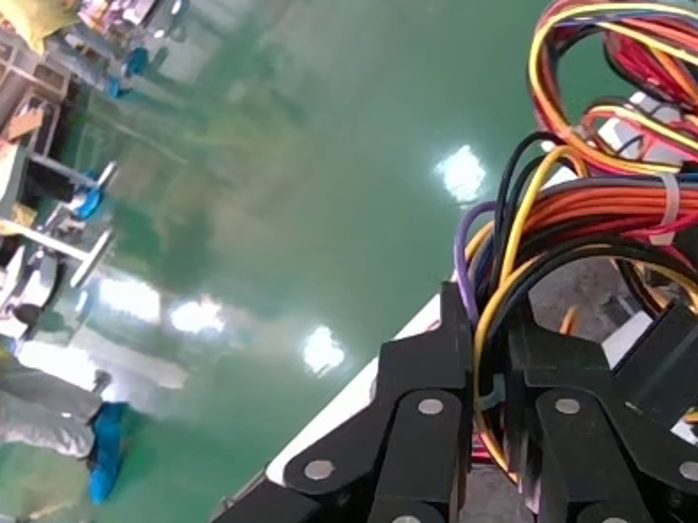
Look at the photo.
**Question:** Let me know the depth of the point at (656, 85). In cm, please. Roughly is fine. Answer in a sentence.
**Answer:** The camera sees the point at (656, 85) at a depth of 31 cm.

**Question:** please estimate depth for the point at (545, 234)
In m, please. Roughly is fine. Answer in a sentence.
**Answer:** The z-distance from the camera to the point at (545, 234) is 0.16 m.

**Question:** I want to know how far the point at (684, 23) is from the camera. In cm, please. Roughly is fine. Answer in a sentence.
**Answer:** From the lens, the point at (684, 23) is about 27 cm away.

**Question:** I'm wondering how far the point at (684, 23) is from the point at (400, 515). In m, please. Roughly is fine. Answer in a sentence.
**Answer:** A string stretched from the point at (400, 515) to the point at (684, 23) would measure 0.24 m.

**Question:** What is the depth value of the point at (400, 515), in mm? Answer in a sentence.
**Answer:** The z-distance from the camera to the point at (400, 515) is 95 mm.

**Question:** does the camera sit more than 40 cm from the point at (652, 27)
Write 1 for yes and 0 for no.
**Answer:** 0

